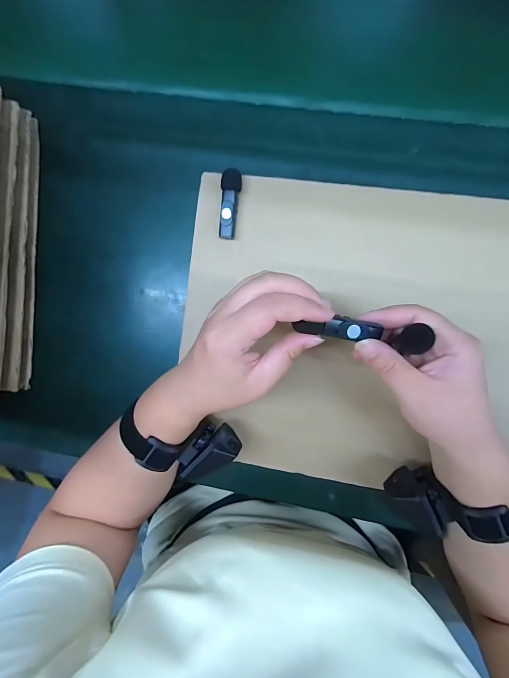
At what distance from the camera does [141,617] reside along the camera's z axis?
0.187 m

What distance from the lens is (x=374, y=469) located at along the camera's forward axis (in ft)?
1.041

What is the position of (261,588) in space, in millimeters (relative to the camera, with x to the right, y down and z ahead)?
(5, 181, 220)

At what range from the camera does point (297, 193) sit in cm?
30.4

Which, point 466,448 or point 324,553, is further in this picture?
point 324,553

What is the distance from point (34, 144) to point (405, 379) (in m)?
0.426

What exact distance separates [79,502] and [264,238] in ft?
1.032

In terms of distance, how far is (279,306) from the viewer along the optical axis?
183 mm

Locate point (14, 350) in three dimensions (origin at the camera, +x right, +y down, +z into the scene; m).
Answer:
(-0.266, 0.013, 0.335)

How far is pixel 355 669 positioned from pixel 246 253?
0.327 m

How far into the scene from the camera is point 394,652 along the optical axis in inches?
7.59

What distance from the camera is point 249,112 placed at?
1.034ft

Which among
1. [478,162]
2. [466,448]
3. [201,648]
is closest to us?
[201,648]

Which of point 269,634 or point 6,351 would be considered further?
point 6,351

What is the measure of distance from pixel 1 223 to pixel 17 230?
0.020 m

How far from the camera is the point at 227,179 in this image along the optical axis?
11.76 inches

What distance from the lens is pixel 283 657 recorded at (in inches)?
7.21

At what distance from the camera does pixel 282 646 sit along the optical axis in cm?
18.8

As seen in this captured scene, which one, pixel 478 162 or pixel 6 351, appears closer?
pixel 478 162

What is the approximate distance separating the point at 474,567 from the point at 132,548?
326mm

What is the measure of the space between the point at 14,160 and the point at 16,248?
3.33 inches

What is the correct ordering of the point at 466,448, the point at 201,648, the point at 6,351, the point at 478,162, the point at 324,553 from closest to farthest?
the point at 201,648 → the point at 466,448 → the point at 324,553 → the point at 478,162 → the point at 6,351

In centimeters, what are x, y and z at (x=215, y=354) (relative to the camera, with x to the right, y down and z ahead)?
(-2.5, 1.0, 19.4)
